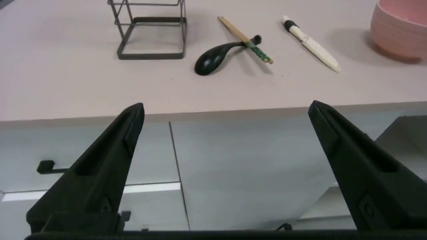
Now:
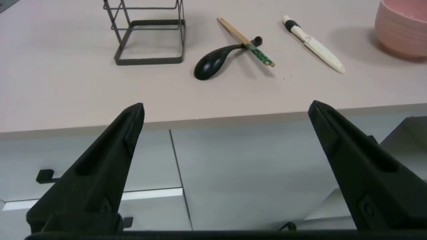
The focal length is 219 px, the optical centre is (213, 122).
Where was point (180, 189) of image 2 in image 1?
[178, 184]
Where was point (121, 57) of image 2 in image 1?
[123, 52]
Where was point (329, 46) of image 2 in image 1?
[327, 46]
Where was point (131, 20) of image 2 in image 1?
[133, 16]
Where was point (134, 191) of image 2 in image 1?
[133, 184]
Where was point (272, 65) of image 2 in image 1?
[270, 62]
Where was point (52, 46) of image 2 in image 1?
[55, 40]
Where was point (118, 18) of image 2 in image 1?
[121, 14]
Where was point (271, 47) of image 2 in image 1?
[270, 45]
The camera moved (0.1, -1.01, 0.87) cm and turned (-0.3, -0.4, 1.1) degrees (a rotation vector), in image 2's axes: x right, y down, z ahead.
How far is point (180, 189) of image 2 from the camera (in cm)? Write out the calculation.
In image 1: (178, 184)
Lens distortion: small
Corrected for the turn = (178, 184) rotated by (0.3, 0.4, -1.1) degrees = (181, 183)
Parallax in y = 183 − 189 = -6 px, too small to triangulate
Depth by eye ≈ 44.3 cm
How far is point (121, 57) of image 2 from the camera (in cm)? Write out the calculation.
In image 1: (123, 52)
Lens distortion: small
Corrected for the turn = (123, 52) rotated by (0.3, 0.4, -1.1) degrees = (123, 53)
Parallax in y = 53 − 57 = -4 px, too small to triangulate
Depth by eye ≈ 37.6 cm
